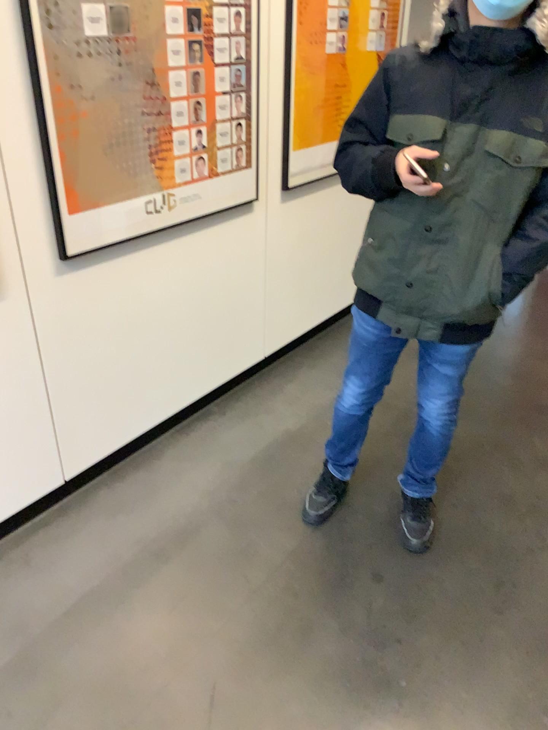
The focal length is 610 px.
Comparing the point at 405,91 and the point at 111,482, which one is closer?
the point at 405,91

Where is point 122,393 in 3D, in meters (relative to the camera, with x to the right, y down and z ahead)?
(-0.54, 0.13, 2.17)

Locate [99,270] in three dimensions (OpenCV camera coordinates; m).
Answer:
(-0.55, -0.27, 1.92)

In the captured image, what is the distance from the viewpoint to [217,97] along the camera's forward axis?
2090 millimetres

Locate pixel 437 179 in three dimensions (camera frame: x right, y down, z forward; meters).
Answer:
(0.38, -0.41, 1.39)

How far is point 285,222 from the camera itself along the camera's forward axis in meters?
2.67

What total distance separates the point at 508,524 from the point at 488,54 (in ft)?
4.84

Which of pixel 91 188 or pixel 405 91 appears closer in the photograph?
pixel 405 91

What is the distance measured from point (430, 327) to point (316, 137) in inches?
56.0

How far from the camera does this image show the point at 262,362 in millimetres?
2922

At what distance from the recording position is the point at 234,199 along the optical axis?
2.30m

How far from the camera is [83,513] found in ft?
6.76

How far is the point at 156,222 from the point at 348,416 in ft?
2.95

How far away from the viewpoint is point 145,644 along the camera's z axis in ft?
5.36

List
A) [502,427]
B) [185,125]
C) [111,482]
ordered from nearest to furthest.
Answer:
[185,125] → [111,482] → [502,427]

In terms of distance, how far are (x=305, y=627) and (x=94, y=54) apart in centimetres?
168

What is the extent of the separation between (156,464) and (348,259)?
1551 millimetres

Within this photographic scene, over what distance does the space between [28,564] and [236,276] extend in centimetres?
132

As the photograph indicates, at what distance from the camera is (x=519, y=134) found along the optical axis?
4.47 ft

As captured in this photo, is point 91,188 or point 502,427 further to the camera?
point 502,427

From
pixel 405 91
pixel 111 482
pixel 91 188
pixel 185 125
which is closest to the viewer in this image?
pixel 405 91

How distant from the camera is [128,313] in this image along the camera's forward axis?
2.08m

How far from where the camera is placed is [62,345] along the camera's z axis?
1.89 m
